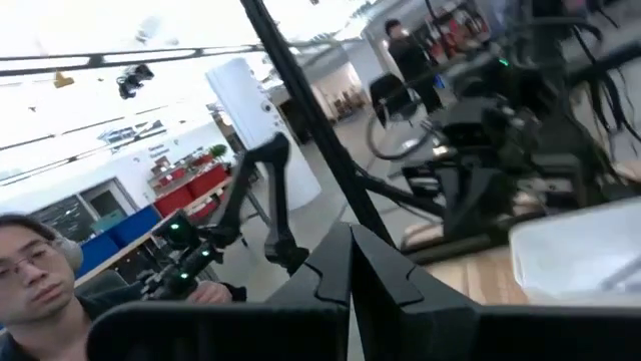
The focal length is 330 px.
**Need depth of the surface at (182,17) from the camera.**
379 centimeters

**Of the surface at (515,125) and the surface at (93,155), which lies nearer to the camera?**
the surface at (515,125)

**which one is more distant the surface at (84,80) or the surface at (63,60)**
the surface at (84,80)

